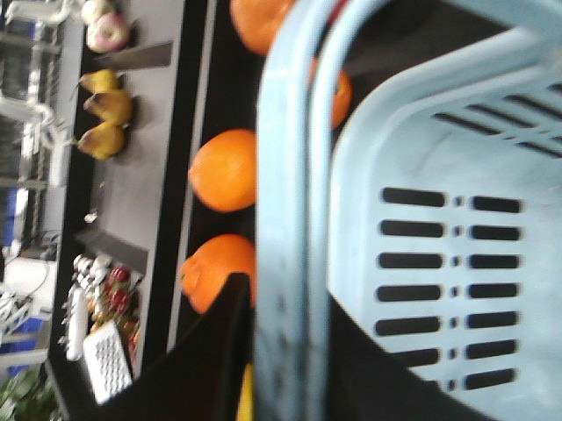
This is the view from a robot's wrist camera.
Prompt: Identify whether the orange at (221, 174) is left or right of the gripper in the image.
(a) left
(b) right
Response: a

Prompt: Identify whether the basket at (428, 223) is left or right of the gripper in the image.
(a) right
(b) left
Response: a

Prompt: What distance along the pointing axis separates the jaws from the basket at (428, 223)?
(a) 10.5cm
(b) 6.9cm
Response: a

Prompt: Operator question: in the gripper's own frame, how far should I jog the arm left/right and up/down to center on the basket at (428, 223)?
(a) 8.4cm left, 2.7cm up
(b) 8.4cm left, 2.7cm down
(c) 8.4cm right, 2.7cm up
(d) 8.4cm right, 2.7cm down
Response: d

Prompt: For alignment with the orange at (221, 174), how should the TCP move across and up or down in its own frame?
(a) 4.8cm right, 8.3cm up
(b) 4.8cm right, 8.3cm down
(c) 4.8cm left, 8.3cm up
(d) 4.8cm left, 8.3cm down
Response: d

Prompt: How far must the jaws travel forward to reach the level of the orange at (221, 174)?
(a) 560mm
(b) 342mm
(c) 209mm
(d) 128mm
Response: b

